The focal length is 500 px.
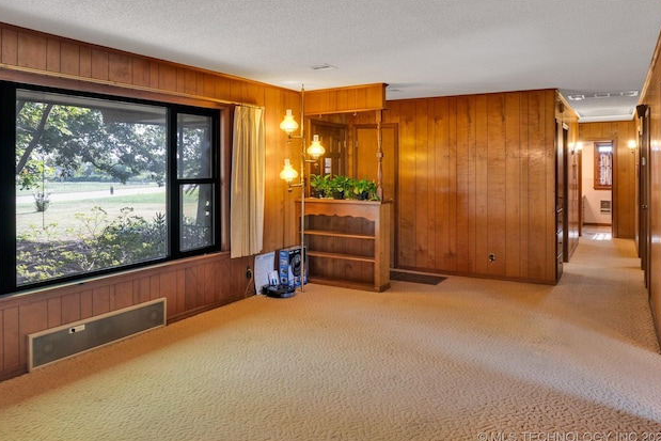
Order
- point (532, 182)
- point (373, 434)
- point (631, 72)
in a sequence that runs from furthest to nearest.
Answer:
point (532, 182) → point (631, 72) → point (373, 434)

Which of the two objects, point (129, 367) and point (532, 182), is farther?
point (532, 182)

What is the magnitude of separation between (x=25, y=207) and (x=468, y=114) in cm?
508

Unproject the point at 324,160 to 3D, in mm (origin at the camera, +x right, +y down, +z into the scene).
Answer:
(-90, -842, 7027)

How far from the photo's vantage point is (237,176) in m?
5.11

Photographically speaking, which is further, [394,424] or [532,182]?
[532,182]

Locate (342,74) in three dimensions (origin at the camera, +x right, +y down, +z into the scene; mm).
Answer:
(117, -1455, 4967)

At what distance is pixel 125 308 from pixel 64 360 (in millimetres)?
619

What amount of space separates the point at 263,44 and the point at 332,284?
3.13 meters

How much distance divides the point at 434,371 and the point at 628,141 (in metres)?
8.95

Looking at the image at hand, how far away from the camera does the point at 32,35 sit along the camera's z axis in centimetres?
341

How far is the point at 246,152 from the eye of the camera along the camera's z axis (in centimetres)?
517

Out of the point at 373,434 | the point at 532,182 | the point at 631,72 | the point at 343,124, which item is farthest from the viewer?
the point at 343,124

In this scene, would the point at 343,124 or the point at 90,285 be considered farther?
the point at 343,124

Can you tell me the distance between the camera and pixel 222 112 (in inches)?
201

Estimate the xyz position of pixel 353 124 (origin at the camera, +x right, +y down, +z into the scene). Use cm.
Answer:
(34, -141, 733)

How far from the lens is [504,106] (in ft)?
20.4

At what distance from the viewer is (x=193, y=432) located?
2.63 metres

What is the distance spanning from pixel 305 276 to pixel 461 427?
3694 millimetres

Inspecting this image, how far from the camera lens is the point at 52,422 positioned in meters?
2.75

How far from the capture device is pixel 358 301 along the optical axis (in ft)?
17.4

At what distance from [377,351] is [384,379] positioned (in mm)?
518

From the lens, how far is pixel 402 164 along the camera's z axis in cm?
703
